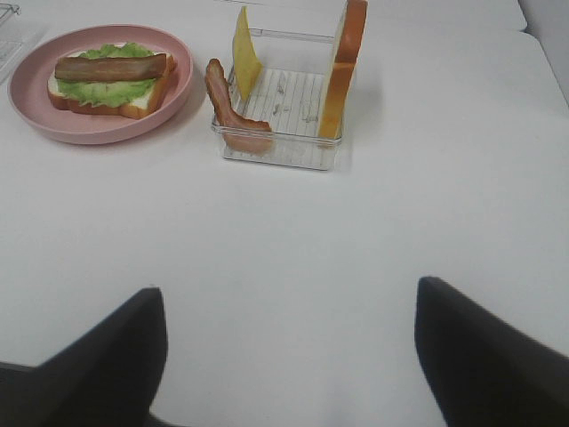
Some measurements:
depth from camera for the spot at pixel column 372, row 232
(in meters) 0.418 meters
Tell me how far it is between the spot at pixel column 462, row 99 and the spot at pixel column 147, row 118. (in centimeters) 37.2 centimeters
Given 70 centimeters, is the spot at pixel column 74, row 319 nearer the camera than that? yes
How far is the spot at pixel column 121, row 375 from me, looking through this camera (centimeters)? 9.0 centimeters
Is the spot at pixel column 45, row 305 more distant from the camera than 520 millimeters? no
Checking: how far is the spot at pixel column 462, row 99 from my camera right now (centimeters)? 54.7 centimeters
